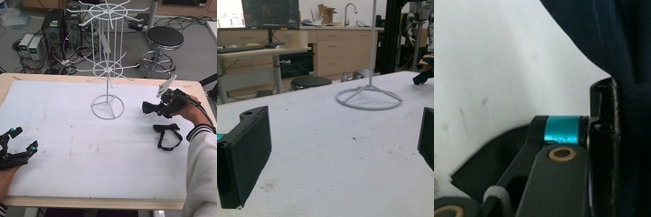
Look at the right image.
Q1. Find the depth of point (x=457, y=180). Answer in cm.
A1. Approximately 15.7cm.

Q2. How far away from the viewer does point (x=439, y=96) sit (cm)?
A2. That's 16.2cm.

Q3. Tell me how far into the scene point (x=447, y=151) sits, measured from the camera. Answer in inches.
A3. 6.3in or so.

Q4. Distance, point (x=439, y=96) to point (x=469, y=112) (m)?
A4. I'd say 0.016m.

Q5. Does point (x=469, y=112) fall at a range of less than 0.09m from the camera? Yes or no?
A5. No

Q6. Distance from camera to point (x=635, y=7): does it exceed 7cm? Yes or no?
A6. Yes

